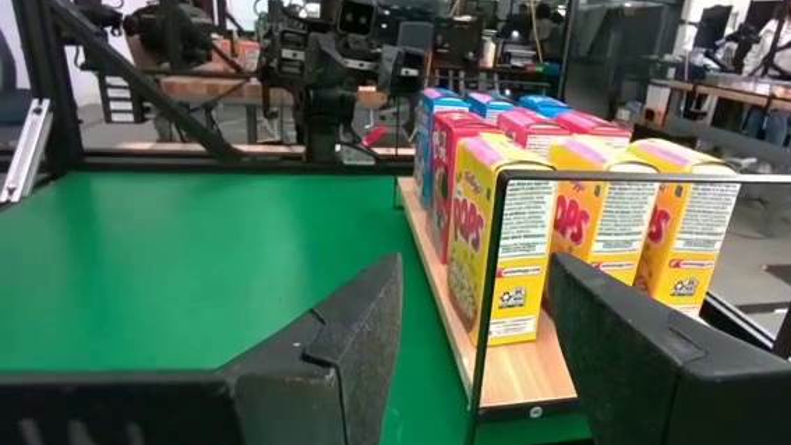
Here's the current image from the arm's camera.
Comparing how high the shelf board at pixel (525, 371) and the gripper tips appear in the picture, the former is lower.
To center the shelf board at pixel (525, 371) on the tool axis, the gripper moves 0.037 meters to the right and 0.134 meters down.
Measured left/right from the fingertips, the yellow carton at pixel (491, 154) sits 0.019 meters to the right.
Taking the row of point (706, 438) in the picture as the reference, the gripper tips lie above it.
